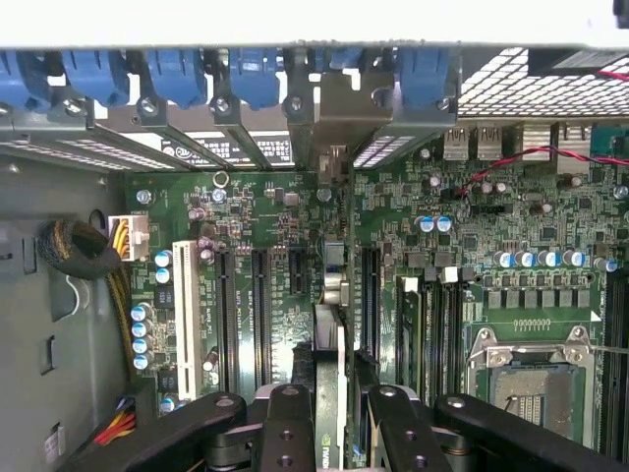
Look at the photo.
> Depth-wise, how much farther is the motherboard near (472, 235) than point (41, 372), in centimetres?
around 6.3 cm
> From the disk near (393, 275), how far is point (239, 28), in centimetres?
not in frame
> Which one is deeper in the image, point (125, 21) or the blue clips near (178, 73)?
the blue clips near (178, 73)
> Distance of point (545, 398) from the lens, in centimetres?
around 22.6 cm
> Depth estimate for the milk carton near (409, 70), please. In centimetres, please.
can't see any milk carton
